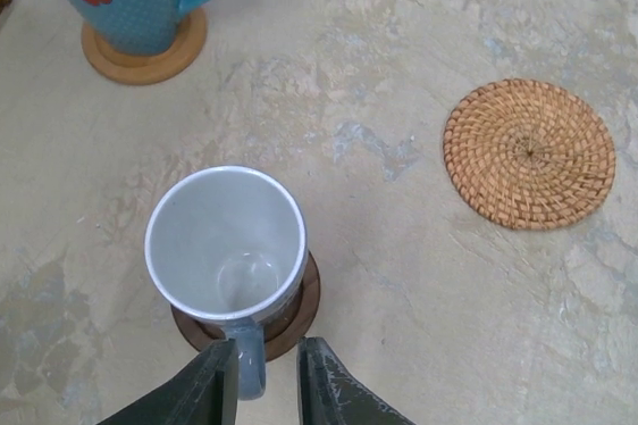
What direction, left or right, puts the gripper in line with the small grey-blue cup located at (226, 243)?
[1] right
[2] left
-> [2]
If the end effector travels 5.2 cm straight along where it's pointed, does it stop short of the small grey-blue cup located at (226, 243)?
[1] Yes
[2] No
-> [1]
